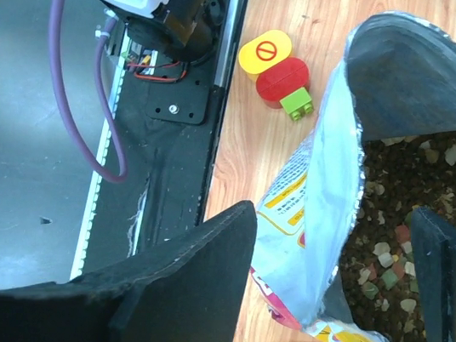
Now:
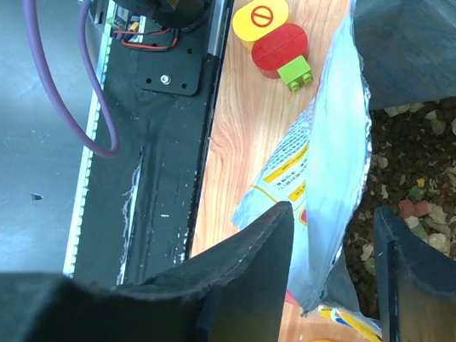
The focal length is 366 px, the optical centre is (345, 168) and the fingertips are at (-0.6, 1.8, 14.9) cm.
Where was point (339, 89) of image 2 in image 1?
[335, 123]
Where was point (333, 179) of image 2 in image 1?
[329, 205]
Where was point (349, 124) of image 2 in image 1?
[343, 155]
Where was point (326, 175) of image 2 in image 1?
[323, 201]
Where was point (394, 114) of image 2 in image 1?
[390, 144]
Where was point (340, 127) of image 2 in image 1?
[335, 157]
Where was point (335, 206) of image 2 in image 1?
[331, 230]
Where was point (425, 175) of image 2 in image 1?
[420, 202]
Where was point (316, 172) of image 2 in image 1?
[314, 198]
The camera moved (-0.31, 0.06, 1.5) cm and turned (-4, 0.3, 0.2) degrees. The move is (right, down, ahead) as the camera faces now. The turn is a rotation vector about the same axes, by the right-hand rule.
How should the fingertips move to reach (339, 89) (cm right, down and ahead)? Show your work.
In image 1: (335, 123)
Lens distortion: small, but the point shifts too little to triangulate reliably
Estimated depth ≈ 13.7 cm
Right of the camera = (x − centre x) × depth ÷ focal length = (339 − 345) × 13.7 ÷ 366 = -0.2 cm
Down from the camera = (y − centre y) × depth ÷ focal length = (89 − 168) × 13.7 ÷ 366 = -3.0 cm
From the fingertips = (right, down, depth) − fingertips = (-0.2, -3.0, 13.7) − (-0.6, 1.8, 14.9) = (0.4, -4.8, -1.2) cm
Between the fingers? no
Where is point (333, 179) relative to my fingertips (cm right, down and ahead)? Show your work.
In image 1: (329, 205)
Lens distortion: small
Without the rotation = (329, 205) rotated by (4, -0.3, -0.2) degrees = (327, 179)
Parallax in x = 327 − 333 = -6 px, too small to triangulate
Estimated depth ≈ 13.8 cm
Right of the camera = (x − centre x) × depth ÷ focal length = (333 − 345) × 13.8 ÷ 366 = -0.5 cm
Down from the camera = (y − centre y) × depth ÷ focal length = (179 − 168) × 13.8 ÷ 366 = 0.4 cm
From the fingertips = (right, down, depth) − fingertips = (-0.5, 0.4, 13.8) − (-0.6, 1.8, 14.9) = (0.1, -1.4, -1.1) cm
Between the fingers? maybe
